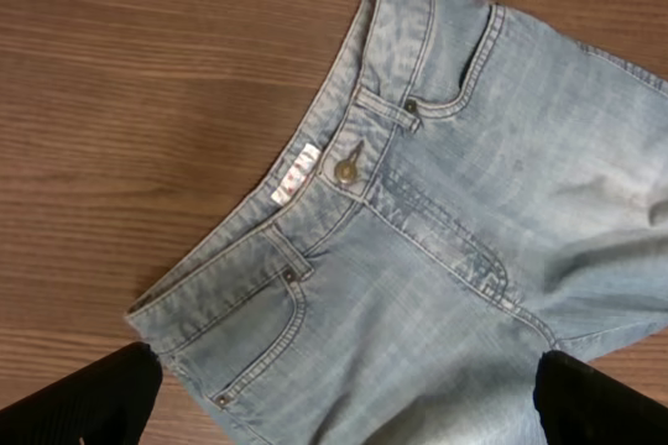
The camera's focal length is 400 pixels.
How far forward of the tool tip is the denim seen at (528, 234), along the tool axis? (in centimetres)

around 22.4 cm

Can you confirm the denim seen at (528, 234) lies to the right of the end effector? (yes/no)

yes

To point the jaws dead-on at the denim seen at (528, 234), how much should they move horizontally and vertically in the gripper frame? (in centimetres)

right: 15.0 cm, then down: 8.1 cm

